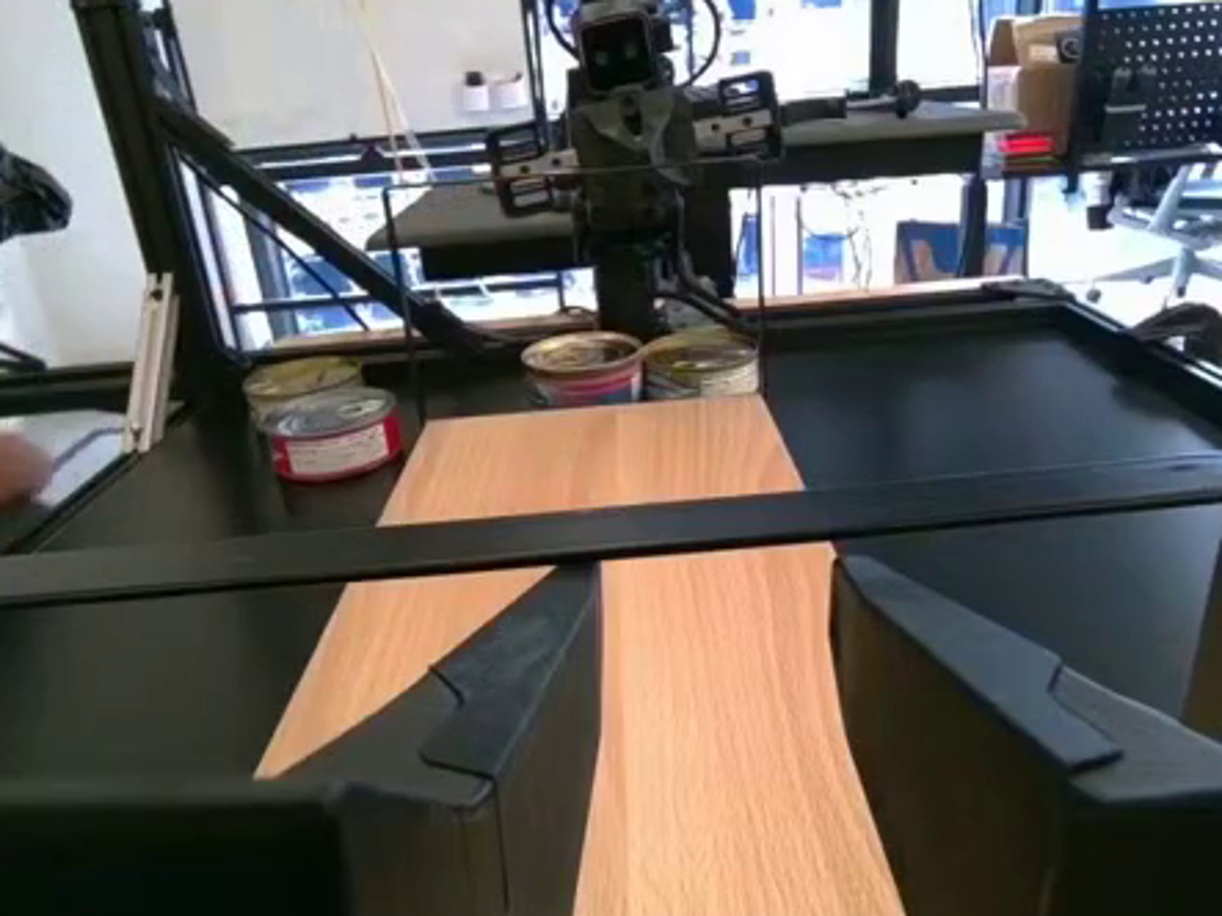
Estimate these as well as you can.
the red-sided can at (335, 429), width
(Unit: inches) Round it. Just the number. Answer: 3
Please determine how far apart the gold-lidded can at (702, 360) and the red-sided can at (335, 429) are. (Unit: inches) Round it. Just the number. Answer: 10
